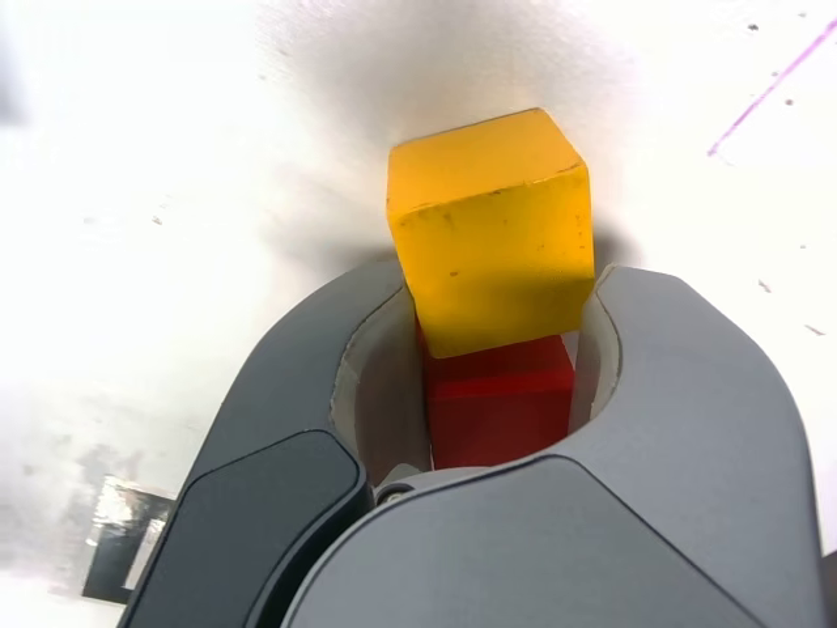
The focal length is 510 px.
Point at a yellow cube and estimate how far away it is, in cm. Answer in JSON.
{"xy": [489, 219], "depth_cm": 9.7}
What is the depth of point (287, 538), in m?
0.063
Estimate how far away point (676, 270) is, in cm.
15.4
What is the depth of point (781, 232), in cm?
14.7
